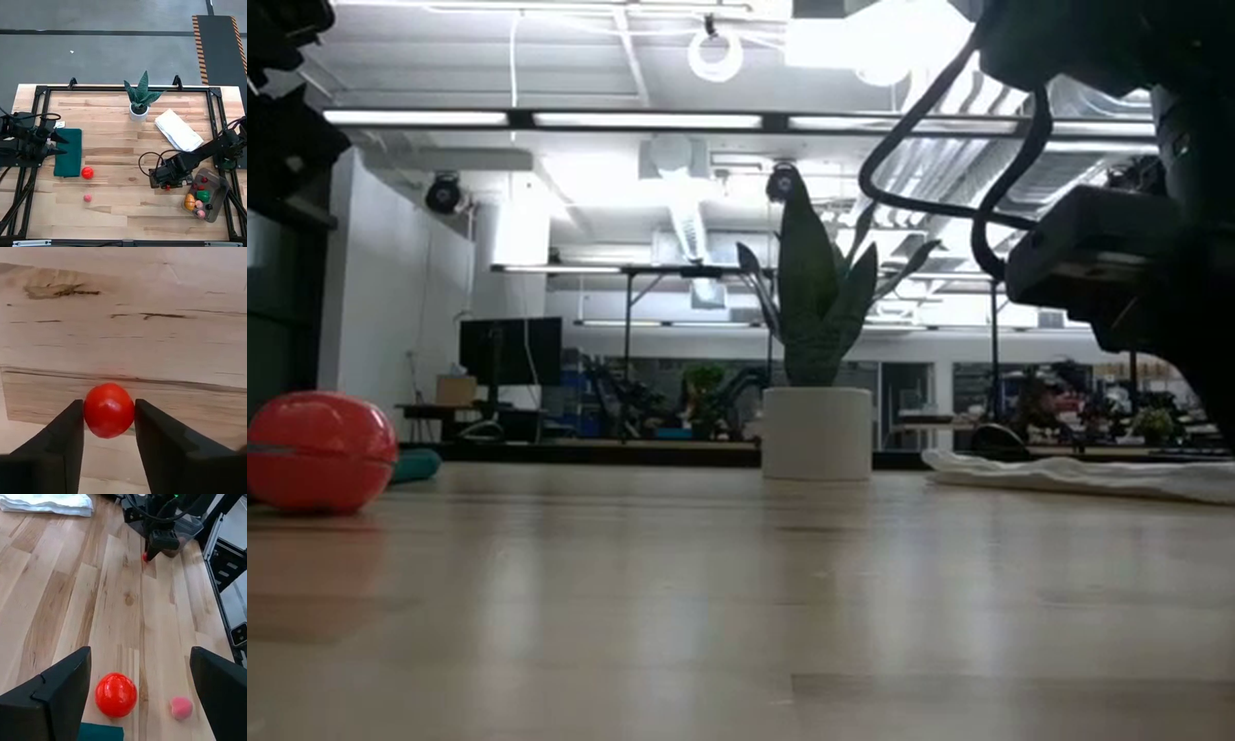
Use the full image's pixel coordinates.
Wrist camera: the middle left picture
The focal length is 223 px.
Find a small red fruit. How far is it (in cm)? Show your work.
Position in the image: (108, 409)
Opposite edges: (96, 386), (120, 433)
Apparent size = √((120 − 96)² + (433 − 386)²) = 53 px
Real size ≈ 2.5 cm
Distance from the camera = focal length × real size / apparent size = 223 × 2.5 / 53 = 10.5 cm
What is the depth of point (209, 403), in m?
0.115
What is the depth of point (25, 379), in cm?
11.4
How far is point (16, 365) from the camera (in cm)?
11.0
